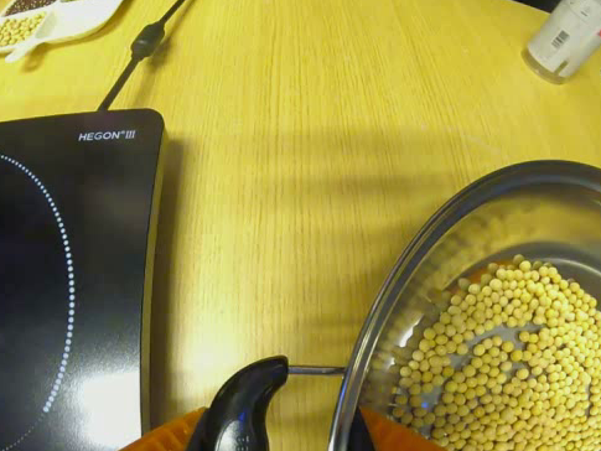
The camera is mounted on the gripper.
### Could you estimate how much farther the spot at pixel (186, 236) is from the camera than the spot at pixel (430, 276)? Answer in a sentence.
The spot at pixel (186, 236) is 0.028 meters farther back.

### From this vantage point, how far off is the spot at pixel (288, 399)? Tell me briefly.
Roughly 0.187 meters from the viewpoint.

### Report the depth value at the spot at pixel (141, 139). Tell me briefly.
Around 0.175 meters.

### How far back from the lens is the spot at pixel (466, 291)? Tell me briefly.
Maybe 0.192 meters.

